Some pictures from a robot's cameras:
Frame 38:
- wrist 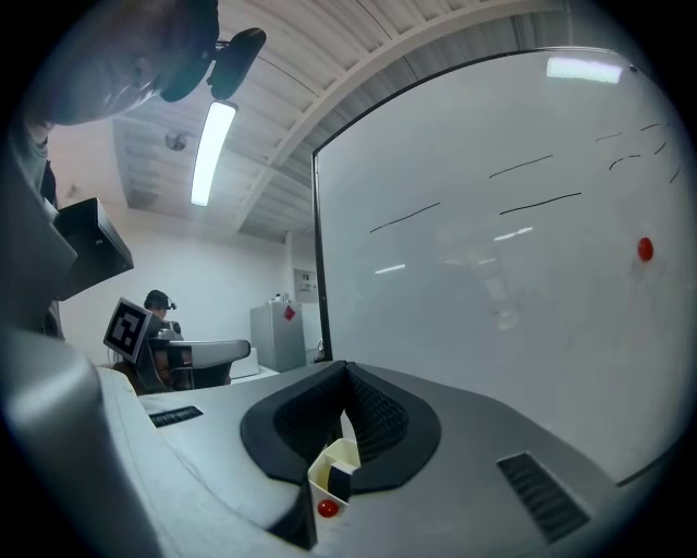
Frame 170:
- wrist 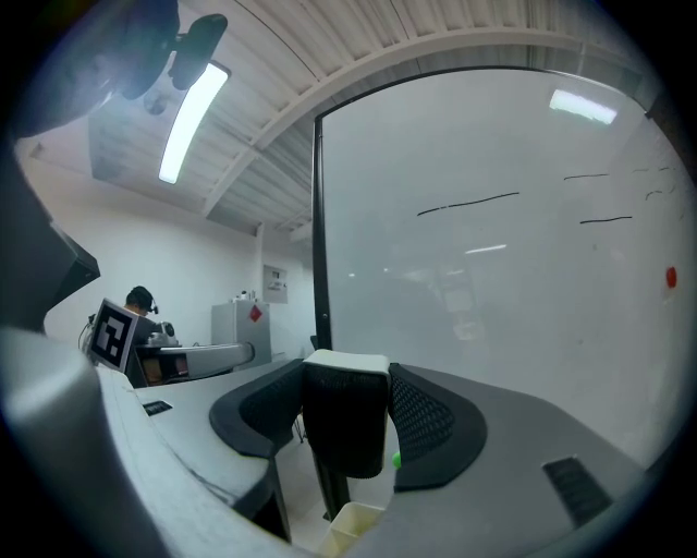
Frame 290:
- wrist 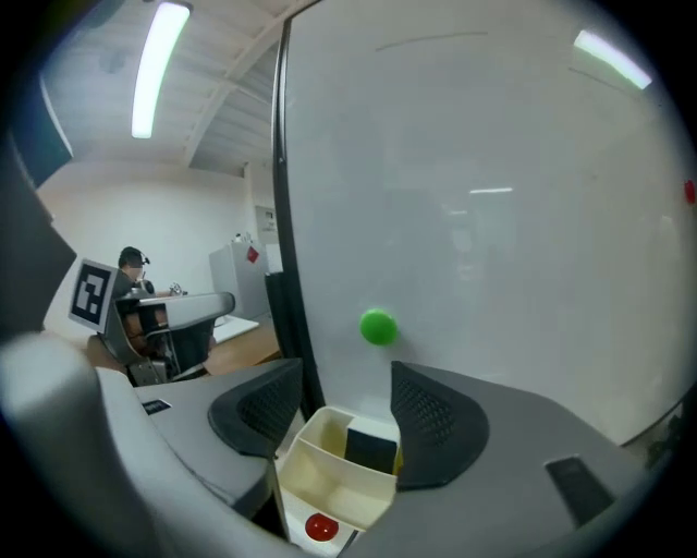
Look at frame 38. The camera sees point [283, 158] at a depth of 1.54 m.
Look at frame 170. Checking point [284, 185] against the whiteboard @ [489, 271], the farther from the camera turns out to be point [284, 185].
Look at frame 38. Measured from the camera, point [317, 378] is 0.09 m away.
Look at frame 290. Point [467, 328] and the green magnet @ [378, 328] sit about 0.08 m from each other.
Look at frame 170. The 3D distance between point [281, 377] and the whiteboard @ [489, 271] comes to 0.20 m.
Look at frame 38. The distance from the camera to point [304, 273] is 3.35 m.
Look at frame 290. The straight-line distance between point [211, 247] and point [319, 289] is 2.88 m.
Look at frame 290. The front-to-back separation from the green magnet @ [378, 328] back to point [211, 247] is 1.96 m.
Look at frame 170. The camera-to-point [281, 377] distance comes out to 0.07 m.
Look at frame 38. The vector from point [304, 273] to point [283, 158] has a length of 2.19 m.
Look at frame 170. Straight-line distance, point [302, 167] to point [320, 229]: 2.24 m.
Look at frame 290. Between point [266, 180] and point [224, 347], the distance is 2.93 m.
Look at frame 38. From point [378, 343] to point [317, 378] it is 0.20 m.
